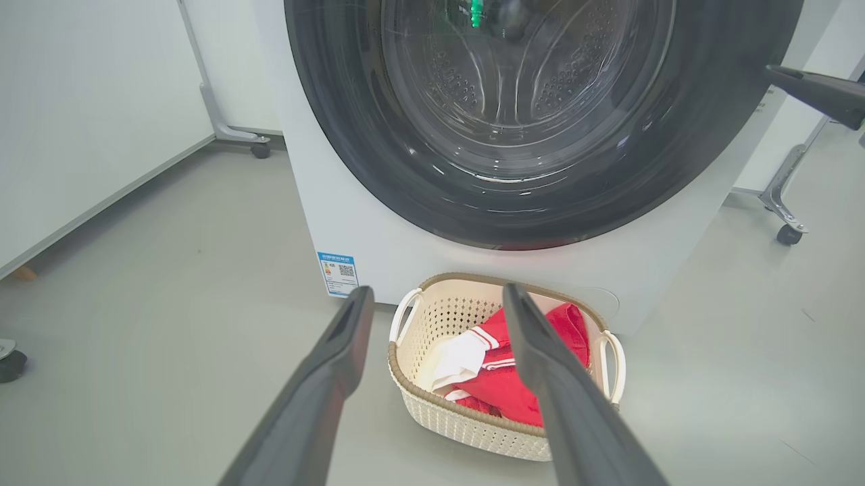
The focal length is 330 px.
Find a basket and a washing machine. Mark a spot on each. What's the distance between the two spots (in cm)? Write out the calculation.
Basket: pixel (455, 301), depth ≈ 52.1 cm
Washing machine: pixel (521, 146), depth ≈ 42.5 cm
Offset in the image plane ≈ 22.7 cm
Depth offset = 52.1 - 42.5 = 9.6 cm
Straight-line distance = √(offset in the image plane² + depth offset²) = √(22.7² + 9.6²) = 24.6 cm
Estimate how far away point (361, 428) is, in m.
0.45
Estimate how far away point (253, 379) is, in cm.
47.2
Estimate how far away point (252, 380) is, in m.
0.47
